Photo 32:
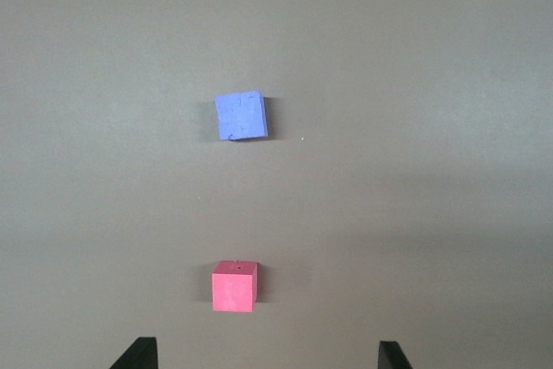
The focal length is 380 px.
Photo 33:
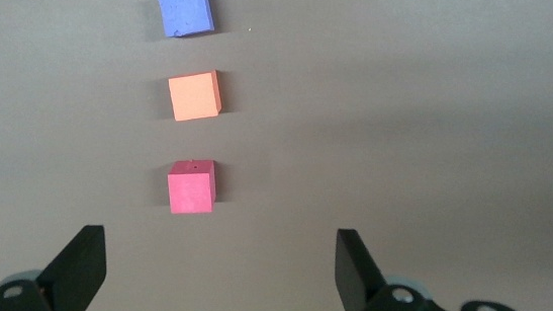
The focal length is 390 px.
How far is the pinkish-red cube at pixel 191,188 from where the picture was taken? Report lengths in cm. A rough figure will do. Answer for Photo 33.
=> 56
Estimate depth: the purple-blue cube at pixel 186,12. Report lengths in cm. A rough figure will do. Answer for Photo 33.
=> 52
